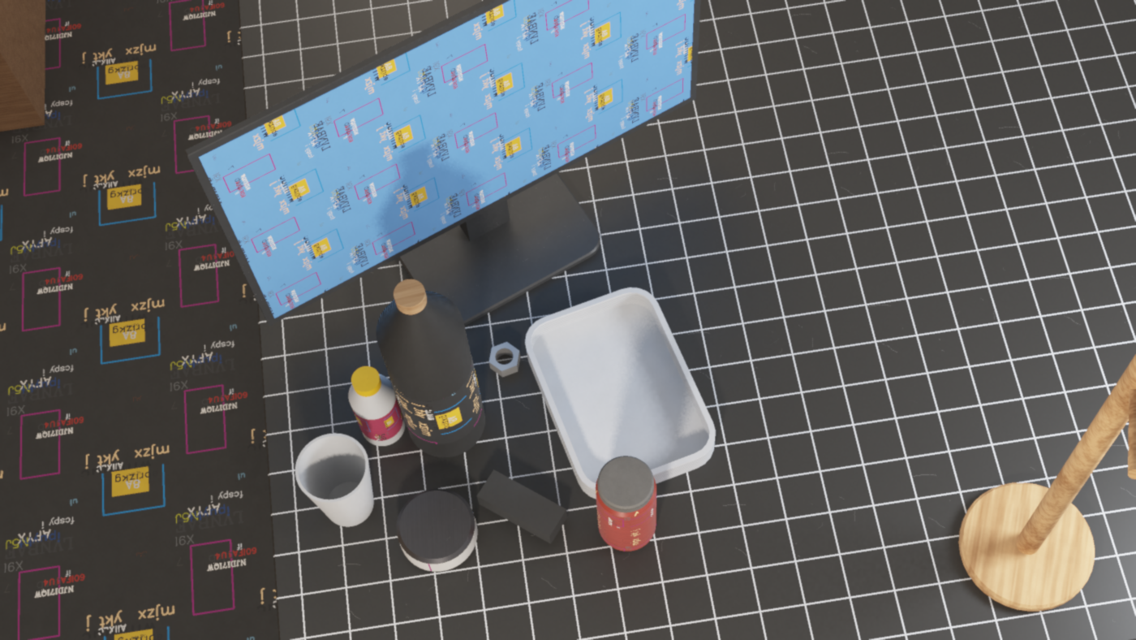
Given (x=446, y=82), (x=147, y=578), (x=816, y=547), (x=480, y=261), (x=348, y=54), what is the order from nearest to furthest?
(x=446, y=82) → (x=816, y=547) → (x=480, y=261) → (x=348, y=54) → (x=147, y=578)

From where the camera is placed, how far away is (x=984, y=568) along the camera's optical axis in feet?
5.417

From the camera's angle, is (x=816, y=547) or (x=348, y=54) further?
(x=348, y=54)

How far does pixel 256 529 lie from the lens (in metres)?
2.627

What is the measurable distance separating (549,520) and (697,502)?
16.4cm

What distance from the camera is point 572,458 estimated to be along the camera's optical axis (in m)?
1.711

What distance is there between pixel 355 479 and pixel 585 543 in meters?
0.264

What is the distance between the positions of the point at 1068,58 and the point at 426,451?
93.6 cm

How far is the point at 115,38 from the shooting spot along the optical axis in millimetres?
3102

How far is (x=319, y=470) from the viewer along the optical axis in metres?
1.690

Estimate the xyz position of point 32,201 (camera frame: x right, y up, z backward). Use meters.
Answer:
(-1.005, 0.221, -2.939)

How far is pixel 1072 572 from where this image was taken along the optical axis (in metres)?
1.645

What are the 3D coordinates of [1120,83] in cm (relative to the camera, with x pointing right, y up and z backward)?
(68.2, 29.2, -193.4)

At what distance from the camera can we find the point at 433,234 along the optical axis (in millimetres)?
1785

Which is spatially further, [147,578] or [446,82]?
[147,578]

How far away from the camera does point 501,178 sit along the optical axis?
176.6cm

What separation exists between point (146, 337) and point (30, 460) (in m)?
0.289
